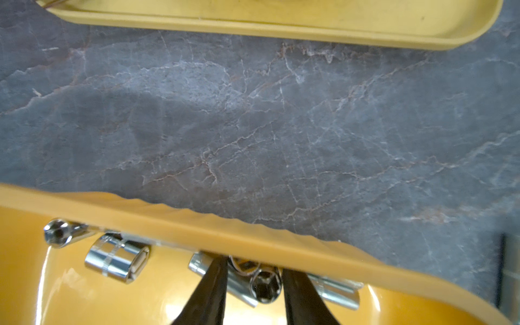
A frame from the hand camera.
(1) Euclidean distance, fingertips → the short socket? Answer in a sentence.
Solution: The Euclidean distance from the gripper fingertips to the short socket is 7.8 centimetres.
